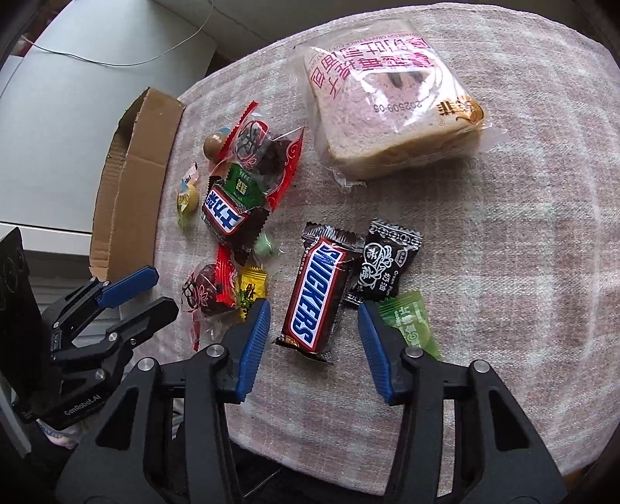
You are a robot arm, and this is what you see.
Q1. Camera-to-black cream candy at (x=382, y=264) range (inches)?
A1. 4.5

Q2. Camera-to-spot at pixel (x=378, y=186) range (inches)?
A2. 5.1

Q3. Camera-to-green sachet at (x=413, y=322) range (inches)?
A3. 4.2

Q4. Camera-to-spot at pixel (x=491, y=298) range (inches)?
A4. 3.7

